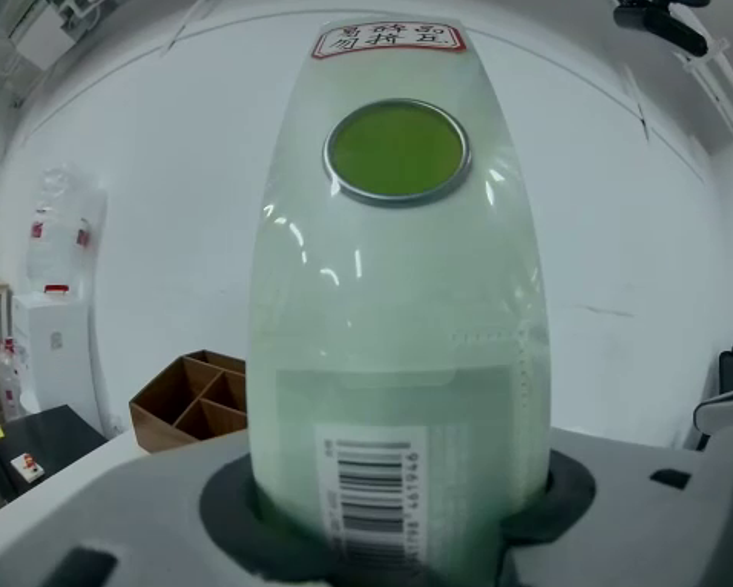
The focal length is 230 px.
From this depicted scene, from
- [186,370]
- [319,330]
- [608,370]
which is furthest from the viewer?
[608,370]

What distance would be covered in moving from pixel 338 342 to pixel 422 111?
8.4 centimetres

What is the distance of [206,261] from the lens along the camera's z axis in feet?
2.015

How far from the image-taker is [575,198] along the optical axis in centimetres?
56.8

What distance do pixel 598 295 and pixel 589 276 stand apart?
0.262 feet

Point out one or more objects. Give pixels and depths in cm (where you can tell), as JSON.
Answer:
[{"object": "black box", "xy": [31, 439]}, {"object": "brown wooden divider box", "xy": [190, 393], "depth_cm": 31.5}, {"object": "pouch", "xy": [401, 324]}]

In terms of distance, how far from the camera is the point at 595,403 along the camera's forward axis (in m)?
0.549

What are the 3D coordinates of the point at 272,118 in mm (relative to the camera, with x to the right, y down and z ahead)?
(-302, -534, 609)

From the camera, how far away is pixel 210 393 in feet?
0.892

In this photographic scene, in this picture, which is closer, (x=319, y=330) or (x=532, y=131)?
(x=319, y=330)

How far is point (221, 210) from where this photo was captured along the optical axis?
612mm

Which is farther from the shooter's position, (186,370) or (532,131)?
(532,131)

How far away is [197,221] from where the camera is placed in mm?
617

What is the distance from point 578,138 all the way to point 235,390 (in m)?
1.256

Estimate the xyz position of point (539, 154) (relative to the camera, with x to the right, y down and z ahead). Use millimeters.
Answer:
(552, -475, 576)

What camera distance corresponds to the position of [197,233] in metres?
0.617

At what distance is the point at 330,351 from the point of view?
0.059m
